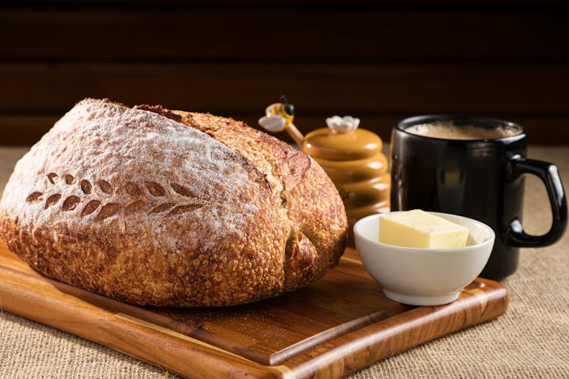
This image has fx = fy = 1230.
The butter pat at pixel <420, 230> — real length (inches)? Tell me briefly. Answer: It comes to about 2.2 inches.
The coffee foam at pixel <461, 130> — real length (inches)? Tell me briefly. Answer: It comes to about 3.4 inches.
Teleop here, how wide is the white ceramic bowl at pixel <423, 264> so I can set the jaws (inches)? Tell me briefly. Answer: I'd estimate 3.0 inches.
